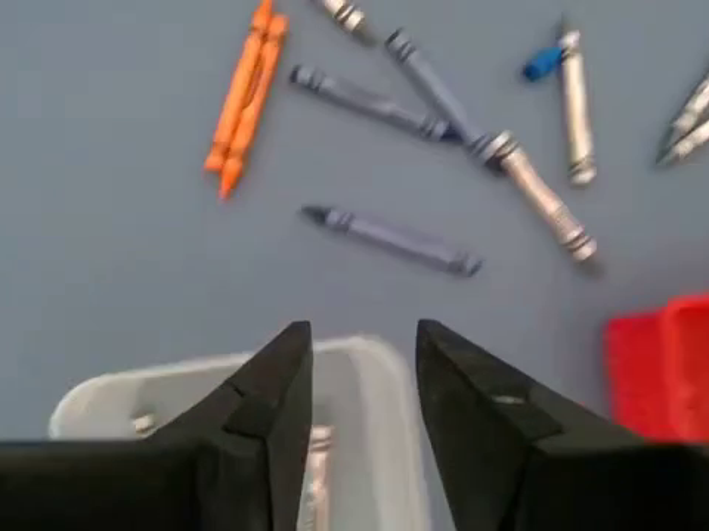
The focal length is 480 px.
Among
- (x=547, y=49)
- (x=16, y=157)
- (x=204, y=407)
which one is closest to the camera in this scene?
(x=204, y=407)

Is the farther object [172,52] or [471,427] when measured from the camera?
[172,52]

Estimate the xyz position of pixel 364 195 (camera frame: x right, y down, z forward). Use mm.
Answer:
(4, -35, 243)

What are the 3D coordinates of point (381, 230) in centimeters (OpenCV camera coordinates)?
(1.3, -1.7, 24.0)

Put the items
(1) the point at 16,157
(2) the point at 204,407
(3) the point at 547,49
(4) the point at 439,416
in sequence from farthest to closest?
(3) the point at 547,49 → (1) the point at 16,157 → (4) the point at 439,416 → (2) the point at 204,407

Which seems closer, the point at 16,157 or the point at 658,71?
the point at 16,157

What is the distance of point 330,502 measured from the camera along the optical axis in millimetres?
234

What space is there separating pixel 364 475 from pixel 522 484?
18.8 cm

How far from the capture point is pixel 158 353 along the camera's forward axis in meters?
0.227

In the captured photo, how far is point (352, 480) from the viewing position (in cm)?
23.7

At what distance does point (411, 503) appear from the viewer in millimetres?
242

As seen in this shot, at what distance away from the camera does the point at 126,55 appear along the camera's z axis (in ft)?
0.749

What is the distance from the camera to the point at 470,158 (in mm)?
252

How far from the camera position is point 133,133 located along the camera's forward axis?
0.228 meters

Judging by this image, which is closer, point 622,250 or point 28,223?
point 28,223

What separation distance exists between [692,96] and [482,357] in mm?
268

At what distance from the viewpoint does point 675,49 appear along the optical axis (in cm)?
27.0

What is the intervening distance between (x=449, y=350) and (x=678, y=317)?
23.0 centimetres

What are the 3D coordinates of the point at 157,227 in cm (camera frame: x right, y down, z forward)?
(-9.6, -1.8, 22.8)

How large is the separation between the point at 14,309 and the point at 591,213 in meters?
0.294

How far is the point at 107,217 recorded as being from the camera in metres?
0.225

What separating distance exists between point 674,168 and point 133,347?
11.67 inches

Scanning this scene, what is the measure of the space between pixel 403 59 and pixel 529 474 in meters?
0.223
